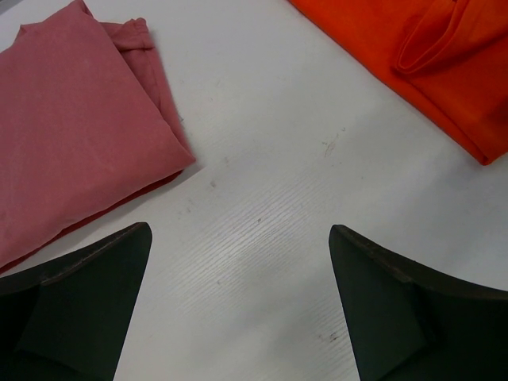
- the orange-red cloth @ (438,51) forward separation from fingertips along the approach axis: 21.1 centimetres
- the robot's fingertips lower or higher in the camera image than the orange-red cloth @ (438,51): lower
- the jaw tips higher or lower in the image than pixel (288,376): higher
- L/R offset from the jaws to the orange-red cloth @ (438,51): right by 18.3 centimetres
